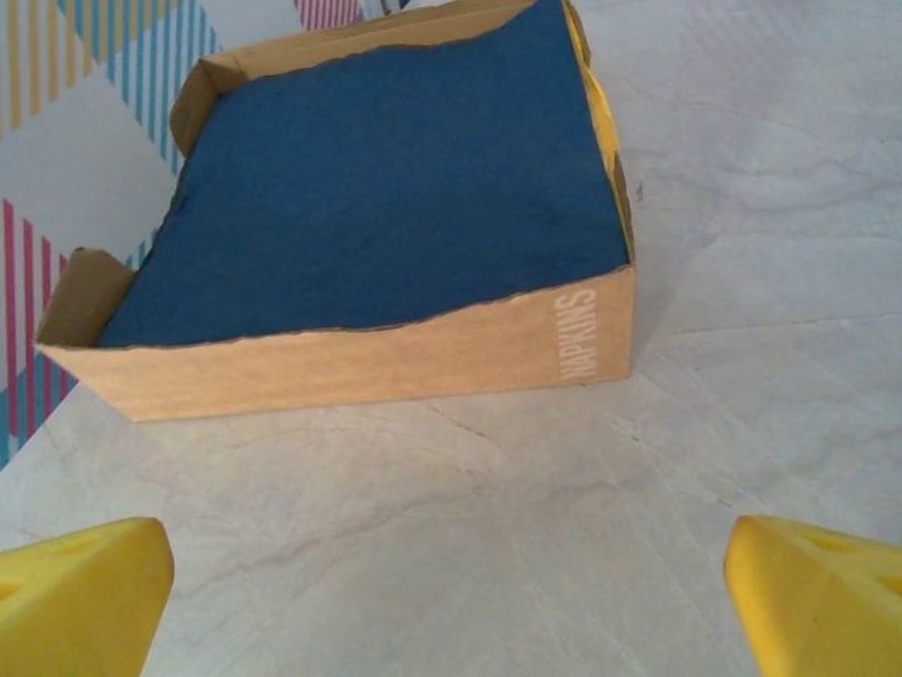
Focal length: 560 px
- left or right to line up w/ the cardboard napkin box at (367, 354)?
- Left
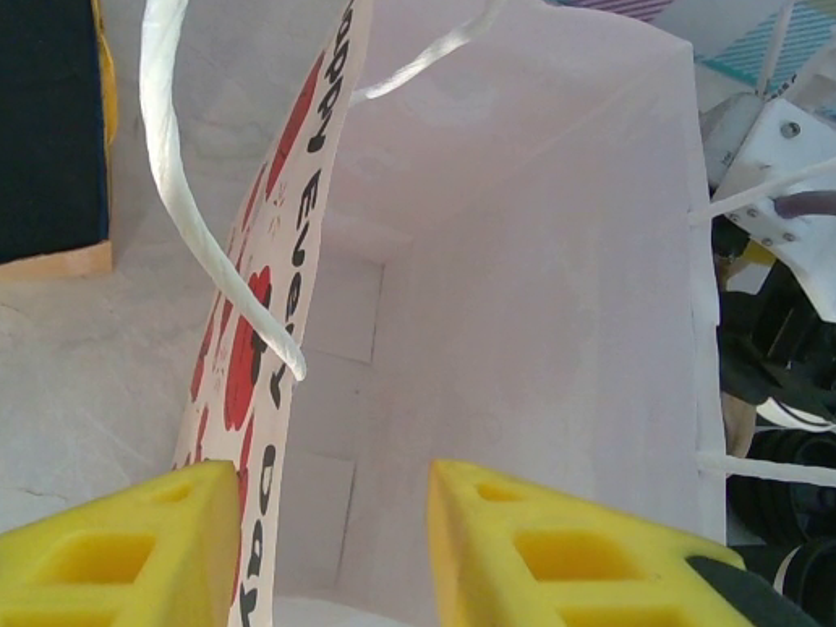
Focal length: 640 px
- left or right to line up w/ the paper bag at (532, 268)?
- Right
